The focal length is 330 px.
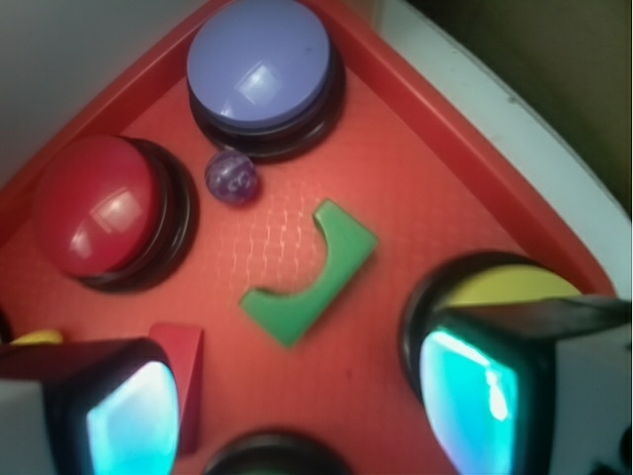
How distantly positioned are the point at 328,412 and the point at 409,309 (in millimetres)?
65

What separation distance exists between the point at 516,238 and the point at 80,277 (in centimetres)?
22.0

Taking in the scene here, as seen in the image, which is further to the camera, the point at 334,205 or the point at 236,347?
the point at 236,347

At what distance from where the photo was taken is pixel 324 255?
17.0 cm

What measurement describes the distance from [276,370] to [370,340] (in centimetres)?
5.0

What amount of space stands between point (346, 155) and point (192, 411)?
154 mm

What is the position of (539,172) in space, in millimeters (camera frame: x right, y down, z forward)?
(131, -38, 170)

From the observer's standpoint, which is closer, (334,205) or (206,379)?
(334,205)

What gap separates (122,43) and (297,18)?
0.10 m

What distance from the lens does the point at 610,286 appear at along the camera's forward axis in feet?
0.46

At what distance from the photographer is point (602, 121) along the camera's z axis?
155 mm

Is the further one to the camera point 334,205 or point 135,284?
point 135,284

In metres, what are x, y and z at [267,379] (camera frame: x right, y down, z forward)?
(-0.017, 0.070, 0.165)

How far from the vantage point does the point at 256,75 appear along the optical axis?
0.488 ft

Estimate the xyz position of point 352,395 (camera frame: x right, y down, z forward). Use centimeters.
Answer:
(2.6, 7.6, 15.9)

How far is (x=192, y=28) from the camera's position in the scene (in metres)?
0.18

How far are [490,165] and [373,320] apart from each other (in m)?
0.09

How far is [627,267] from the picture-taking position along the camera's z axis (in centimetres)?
15.8

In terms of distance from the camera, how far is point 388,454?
0.15 m

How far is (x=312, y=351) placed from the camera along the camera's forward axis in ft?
0.54

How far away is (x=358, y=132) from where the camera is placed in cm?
17.8
